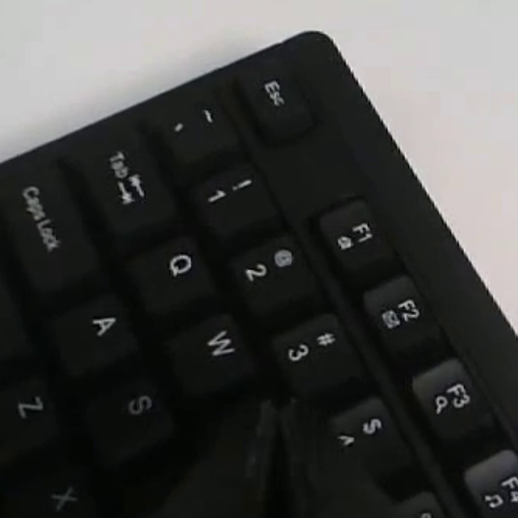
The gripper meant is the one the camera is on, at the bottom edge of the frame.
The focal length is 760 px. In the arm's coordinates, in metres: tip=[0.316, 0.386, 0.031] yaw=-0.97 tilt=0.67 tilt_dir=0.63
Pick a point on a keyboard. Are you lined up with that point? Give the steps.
Keyboard: pixel (6, 354)
Where the gripper would land if it went straight down: (273, 503)
Error right in the image ~ -0.054 m
Error up in the image ~ 0.027 m
Image right, in the arm's axes = (cos(yaw), sin(yaw)) = (cos(-0.97), sin(-0.97)) = (0.565, -0.825)
Image up, in the arm's axes = (-sin(yaw), cos(yaw)) = (0.825, 0.565)
Move = error right * image right + error up * image up = -0.054 * (0.565, -0.825) + 0.027 * (0.825, 0.565) = (-0.008, 0.060) m
Goal = tip + move = (0.316, 0.386) + (-0.008, 0.060) = (0.308, 0.446) m
Distance to move = sqrt((-0.008)**2 + 0.060**2) = 0.061 m
Lined up (within 0.02 m)? 0.061 >= 0.02, so no
